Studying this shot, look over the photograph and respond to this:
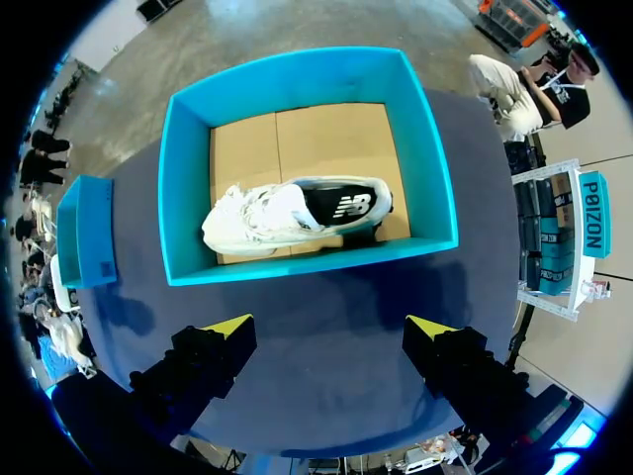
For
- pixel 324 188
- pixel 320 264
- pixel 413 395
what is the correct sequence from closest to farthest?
pixel 320 264, pixel 324 188, pixel 413 395

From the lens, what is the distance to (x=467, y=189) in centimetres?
34.7

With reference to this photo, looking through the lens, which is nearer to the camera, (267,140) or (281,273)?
(281,273)

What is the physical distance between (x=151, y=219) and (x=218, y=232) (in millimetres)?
261

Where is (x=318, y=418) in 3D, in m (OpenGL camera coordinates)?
(-0.028, -0.422, -0.371)

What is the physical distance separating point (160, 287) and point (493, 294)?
2.507 ft

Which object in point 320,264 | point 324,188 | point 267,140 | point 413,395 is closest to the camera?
point 320,264

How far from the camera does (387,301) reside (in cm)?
35.7

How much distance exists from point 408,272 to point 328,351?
212mm

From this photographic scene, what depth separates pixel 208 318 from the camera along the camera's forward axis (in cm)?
35.8

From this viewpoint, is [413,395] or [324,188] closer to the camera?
[324,188]

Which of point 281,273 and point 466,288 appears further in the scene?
point 466,288

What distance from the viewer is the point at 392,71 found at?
0.24 meters

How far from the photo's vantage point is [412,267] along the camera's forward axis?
354 millimetres

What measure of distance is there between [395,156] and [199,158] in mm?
358

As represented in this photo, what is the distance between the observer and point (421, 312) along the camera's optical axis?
35.9 cm

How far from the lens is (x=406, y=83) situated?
8.79 inches

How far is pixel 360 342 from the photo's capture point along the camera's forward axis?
361 mm

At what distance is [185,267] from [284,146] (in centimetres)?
26.1

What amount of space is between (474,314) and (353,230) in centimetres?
35.1

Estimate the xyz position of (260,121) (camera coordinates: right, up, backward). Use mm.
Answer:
(-134, 235, -334)

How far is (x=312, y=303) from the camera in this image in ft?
1.17

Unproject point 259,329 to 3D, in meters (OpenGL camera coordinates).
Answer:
(-0.136, -0.164, -0.358)
